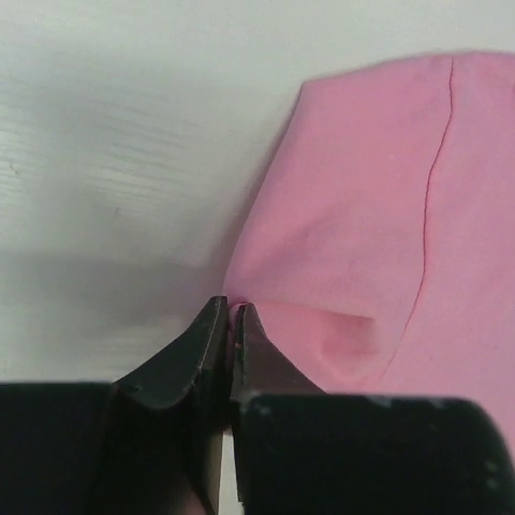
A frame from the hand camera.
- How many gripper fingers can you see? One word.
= Two
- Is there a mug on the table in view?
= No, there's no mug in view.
- Does the end effector have to travel left to line up with the pink fabric at (399,235)? Reply YES or NO.
= NO
- how far ahead of the gripper tips is the pink fabric at (399,235) along its axis
I need it in mm. Roughly is fine. Leave out the unit.
= 63
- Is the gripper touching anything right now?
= Yes, its fingertips are at the edge of the cloth.
